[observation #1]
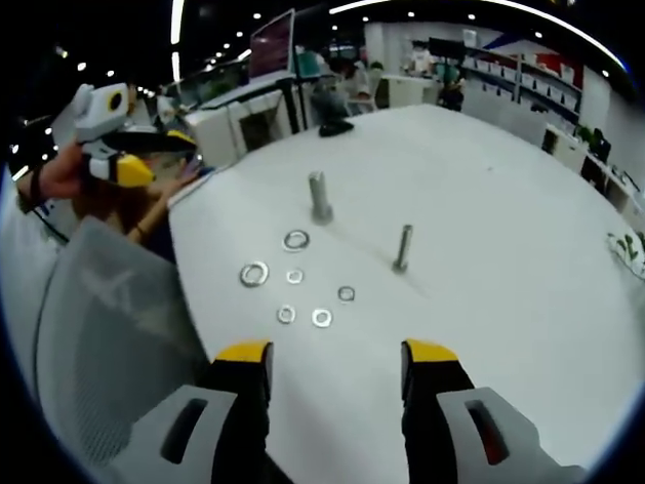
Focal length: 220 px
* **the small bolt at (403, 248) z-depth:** 20 centimeters
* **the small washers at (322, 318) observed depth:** 20 centimeters
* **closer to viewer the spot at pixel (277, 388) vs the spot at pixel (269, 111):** The spot at pixel (277, 388)
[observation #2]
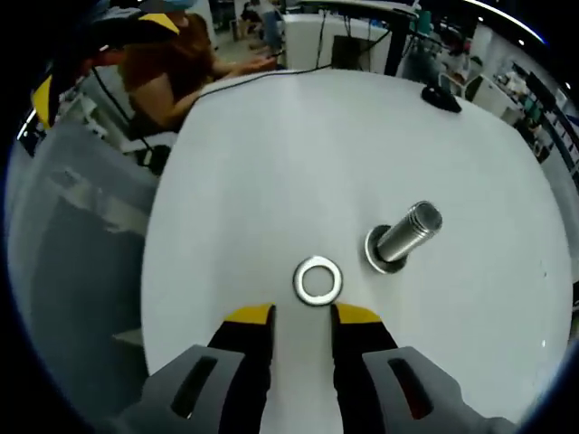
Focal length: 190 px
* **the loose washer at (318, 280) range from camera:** 13 centimeters
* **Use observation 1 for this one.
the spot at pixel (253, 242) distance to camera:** 29 centimeters
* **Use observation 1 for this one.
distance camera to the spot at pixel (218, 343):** 19 centimeters
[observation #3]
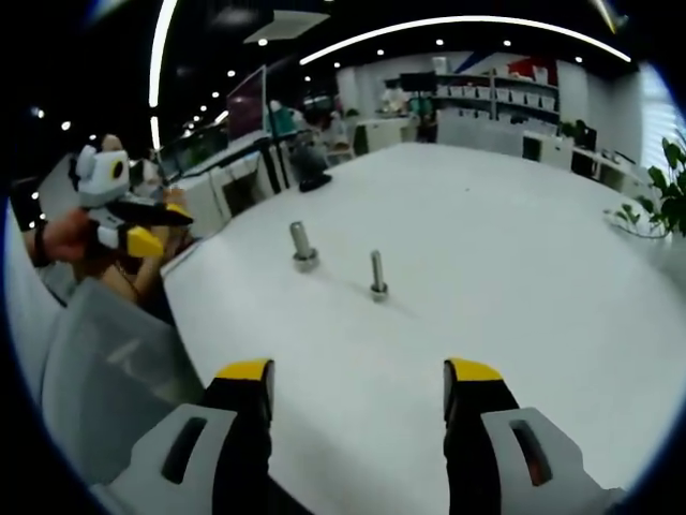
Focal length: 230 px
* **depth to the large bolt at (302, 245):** 30 centimeters
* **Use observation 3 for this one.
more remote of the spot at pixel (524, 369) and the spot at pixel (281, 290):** The spot at pixel (281, 290)
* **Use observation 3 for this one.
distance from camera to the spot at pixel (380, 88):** 369 centimeters
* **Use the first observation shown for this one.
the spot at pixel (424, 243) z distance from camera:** 25 centimeters
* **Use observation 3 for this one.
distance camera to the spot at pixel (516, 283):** 23 centimeters
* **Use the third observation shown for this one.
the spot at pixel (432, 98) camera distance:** 346 centimeters
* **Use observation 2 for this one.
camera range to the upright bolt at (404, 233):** 9 centimeters
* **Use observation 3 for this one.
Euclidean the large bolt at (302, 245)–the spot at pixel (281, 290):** 7 centimeters
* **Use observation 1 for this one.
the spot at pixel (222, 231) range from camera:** 31 centimeters
